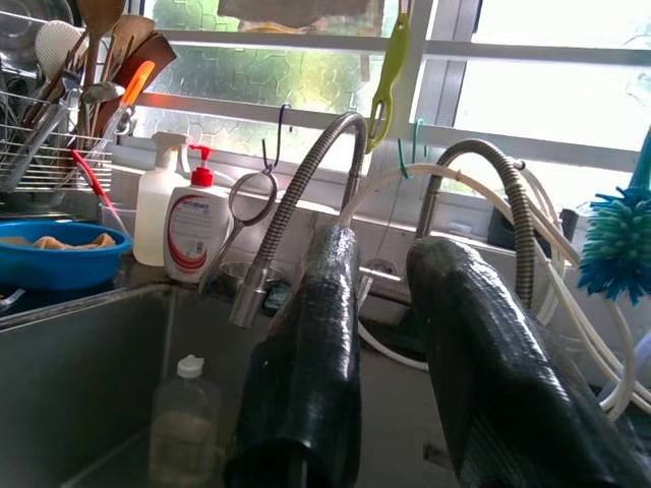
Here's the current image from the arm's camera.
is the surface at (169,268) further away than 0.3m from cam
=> Yes.
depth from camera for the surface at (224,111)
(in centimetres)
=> Approximately 61.6cm.
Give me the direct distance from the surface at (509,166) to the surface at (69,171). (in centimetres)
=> It's about 59.1cm.
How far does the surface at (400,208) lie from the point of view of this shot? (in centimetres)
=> Roughly 51.3cm from the viewpoint.
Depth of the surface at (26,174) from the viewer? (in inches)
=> I'd say 21.1in.
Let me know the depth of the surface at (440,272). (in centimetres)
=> 7.8cm, roughly.
